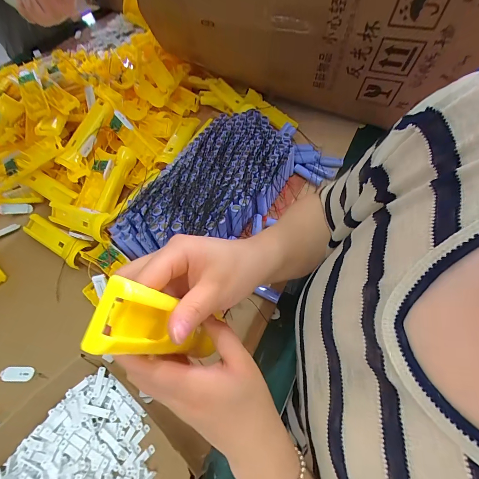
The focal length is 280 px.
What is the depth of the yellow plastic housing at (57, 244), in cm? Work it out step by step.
Edges: (25, 224), (78, 254)
Actual size ≈ 11.5 cm
Apparent size = sqrt((78 - 25)^2 + (254 - 224)^2) = 61 px
Depth = focal length * actual size / apparent size = 280 * 11.5 / 61 = 52.8 cm
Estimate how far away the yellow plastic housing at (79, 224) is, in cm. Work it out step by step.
Edges: (49, 205), (108, 218)
Actual size ≈ 10.8 cm
Apparent size = sqrt((108 - 49)^2 + (218 - 205)^2) = 60 px
Depth = focal length * actual size / apparent size = 280 * 10.8 / 60 = 50.4 cm
